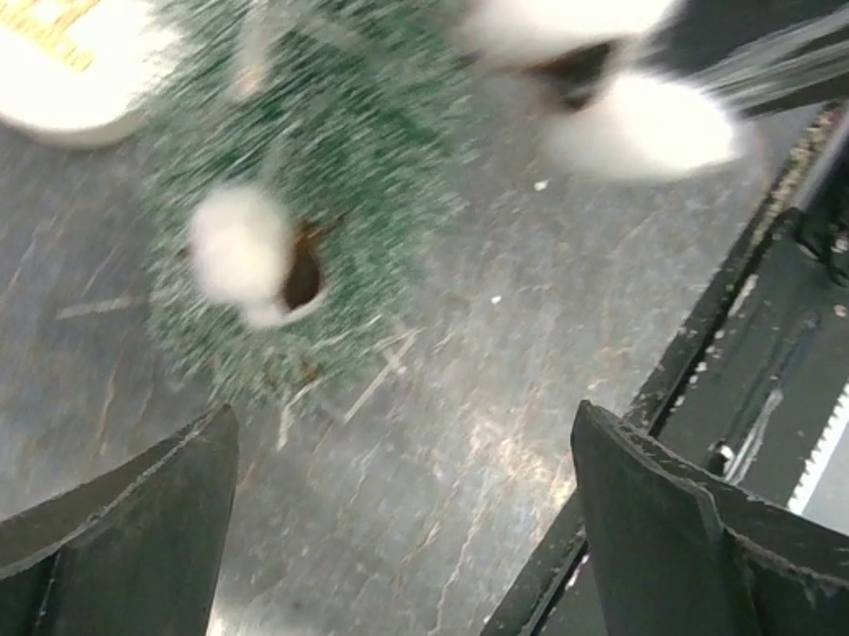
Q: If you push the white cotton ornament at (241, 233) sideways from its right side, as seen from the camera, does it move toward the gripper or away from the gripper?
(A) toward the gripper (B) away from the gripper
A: (B) away from the gripper
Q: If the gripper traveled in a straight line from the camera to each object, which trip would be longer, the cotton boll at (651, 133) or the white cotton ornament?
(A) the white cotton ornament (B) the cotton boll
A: (A) the white cotton ornament
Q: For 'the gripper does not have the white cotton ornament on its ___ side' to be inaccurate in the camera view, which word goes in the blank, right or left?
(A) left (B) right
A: (A) left
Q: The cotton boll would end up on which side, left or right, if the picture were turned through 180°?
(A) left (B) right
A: (A) left
